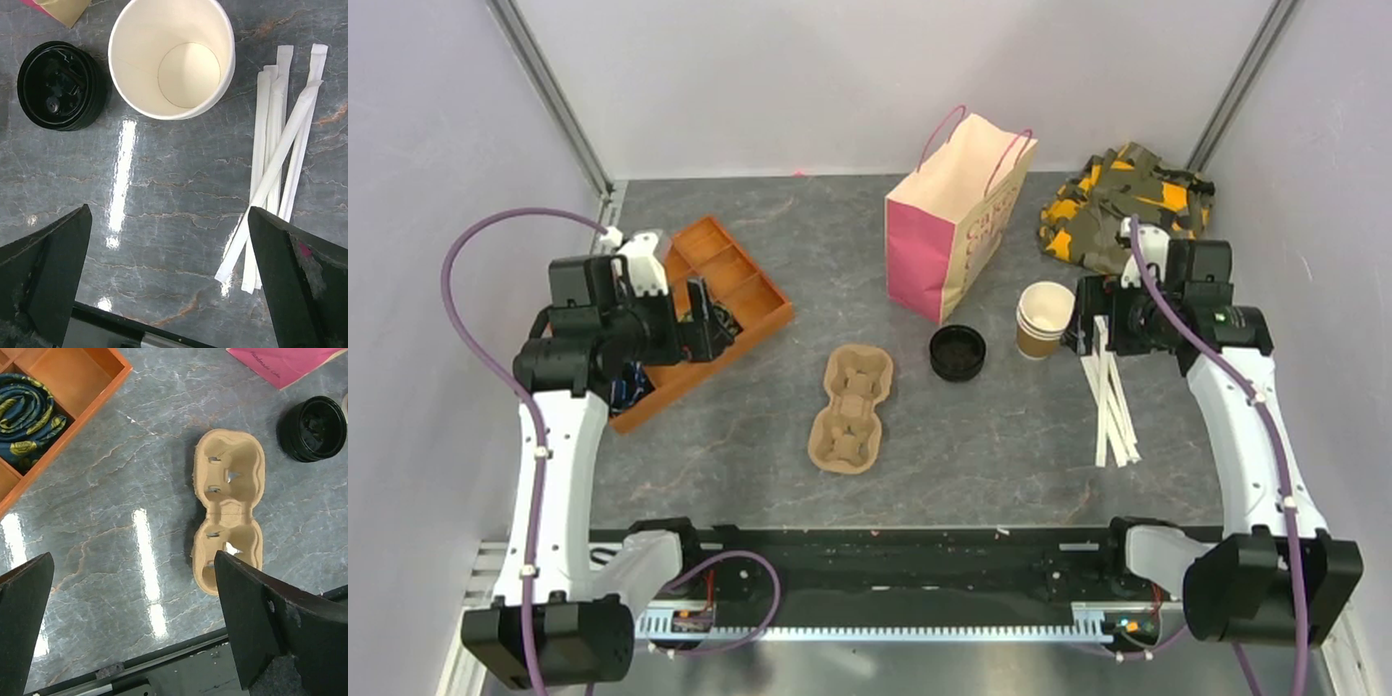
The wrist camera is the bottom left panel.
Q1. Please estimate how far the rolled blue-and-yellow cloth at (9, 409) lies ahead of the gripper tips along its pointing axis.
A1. 187 millimetres from the fingertips.

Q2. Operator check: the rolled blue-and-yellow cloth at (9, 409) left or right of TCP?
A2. Left for the rolled blue-and-yellow cloth at (9, 409).

